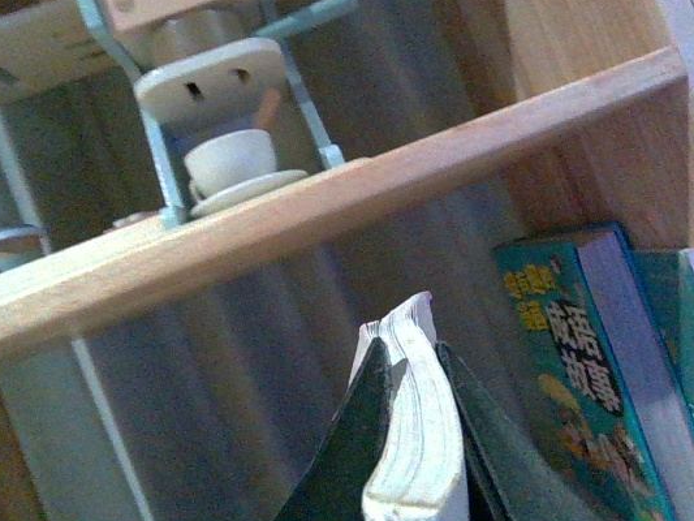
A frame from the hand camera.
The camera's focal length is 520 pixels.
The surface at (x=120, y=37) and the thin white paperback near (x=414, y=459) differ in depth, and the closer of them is the thin white paperback near (x=414, y=459).
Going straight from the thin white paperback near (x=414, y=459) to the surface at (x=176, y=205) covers 265 millimetres.
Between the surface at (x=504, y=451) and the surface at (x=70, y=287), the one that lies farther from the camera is the surface at (x=70, y=287).
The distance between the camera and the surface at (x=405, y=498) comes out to 60 millimetres.
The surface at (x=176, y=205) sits 302 millimetres from the camera.
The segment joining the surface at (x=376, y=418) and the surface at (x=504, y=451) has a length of 18 millimetres.
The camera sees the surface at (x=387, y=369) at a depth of 86 millimetres.
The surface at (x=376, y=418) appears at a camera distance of 75 millimetres.
